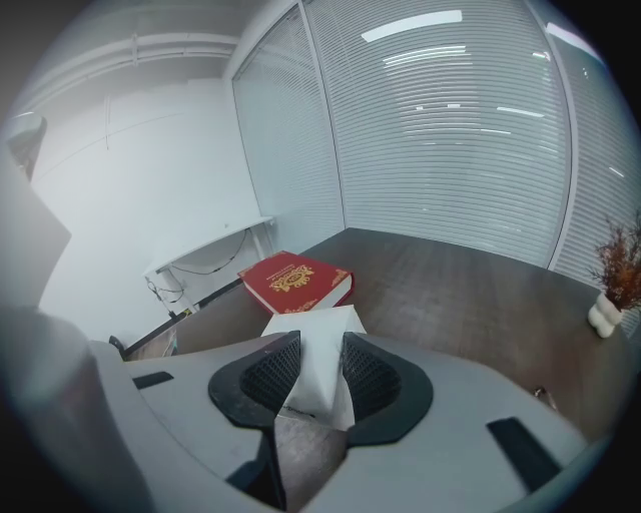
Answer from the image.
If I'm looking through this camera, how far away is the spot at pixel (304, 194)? It's roughly 100.9cm from the lens.
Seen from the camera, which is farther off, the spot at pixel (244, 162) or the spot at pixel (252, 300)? It's the spot at pixel (244, 162).
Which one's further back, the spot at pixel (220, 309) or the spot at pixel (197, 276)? the spot at pixel (197, 276)
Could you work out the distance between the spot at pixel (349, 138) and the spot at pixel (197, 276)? Somewhere around 168.6cm.
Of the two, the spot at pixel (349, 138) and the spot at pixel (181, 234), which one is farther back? The more distant is the spot at pixel (181, 234).
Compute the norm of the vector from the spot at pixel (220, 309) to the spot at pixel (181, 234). I get 135.4cm.
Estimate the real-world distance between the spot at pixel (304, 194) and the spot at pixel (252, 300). Just about 85.1cm.
